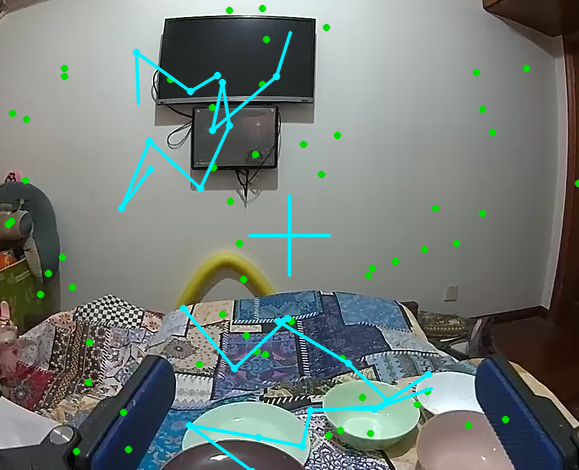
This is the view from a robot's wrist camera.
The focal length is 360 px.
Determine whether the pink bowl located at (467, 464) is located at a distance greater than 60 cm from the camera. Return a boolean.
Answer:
False
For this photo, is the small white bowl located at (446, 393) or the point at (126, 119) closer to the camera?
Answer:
The small white bowl located at (446, 393)
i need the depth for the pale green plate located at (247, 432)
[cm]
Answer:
Around 49 cm
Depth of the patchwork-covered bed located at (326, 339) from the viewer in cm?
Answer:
Around 87 cm
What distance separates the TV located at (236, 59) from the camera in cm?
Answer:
Around 152 cm
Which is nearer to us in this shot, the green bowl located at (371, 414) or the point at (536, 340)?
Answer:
The green bowl located at (371, 414)
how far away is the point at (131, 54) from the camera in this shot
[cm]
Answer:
Around 151 cm
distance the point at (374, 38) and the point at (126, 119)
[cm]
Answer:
Around 130 cm
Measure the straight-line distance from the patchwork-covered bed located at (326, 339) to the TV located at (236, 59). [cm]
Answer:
Around 130 cm
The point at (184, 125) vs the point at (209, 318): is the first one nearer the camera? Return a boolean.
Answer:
False
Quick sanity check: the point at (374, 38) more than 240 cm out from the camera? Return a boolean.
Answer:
False
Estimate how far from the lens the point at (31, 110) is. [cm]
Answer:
Around 147 cm
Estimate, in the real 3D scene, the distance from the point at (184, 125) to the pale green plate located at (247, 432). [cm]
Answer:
Around 145 cm
